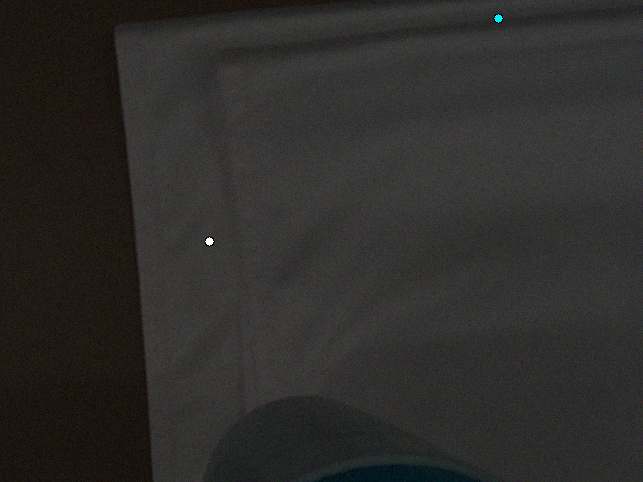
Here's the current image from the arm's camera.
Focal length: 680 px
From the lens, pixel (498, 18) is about 31.6 cm away.
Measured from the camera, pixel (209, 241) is 29.9 cm away.
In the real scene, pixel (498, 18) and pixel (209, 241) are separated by 15.8 cm, point to point.
